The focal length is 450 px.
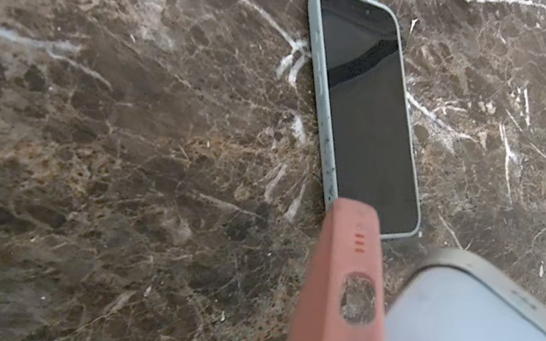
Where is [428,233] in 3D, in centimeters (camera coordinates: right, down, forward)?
(11.1, 4.2, 30.2)

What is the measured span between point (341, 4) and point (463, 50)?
154mm

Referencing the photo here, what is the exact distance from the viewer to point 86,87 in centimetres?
20.0

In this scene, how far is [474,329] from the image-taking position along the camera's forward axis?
9.4 centimetres

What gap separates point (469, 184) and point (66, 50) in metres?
0.286

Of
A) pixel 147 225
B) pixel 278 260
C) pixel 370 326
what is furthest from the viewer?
pixel 278 260

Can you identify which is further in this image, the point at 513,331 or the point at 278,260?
the point at 278,260

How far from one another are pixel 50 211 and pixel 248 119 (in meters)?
0.100

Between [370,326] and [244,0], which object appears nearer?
[370,326]

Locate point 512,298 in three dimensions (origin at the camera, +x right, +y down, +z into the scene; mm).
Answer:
(52, 26, 90)

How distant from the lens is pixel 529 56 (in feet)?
1.467

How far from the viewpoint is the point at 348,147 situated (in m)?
0.262

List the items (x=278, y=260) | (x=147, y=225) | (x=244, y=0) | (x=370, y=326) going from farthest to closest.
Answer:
(x=244, y=0) → (x=278, y=260) → (x=147, y=225) → (x=370, y=326)

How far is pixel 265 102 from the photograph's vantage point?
248 millimetres

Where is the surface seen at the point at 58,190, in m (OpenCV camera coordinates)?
(-0.082, 0.008, 0.187)

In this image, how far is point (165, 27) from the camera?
0.740 feet

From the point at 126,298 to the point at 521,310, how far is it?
15.3 centimetres

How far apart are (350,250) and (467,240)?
27.5cm

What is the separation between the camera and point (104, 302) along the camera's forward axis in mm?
187

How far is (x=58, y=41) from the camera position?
0.651ft

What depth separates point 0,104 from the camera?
182 mm

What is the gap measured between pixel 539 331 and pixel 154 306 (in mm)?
153

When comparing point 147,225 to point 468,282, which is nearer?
point 468,282
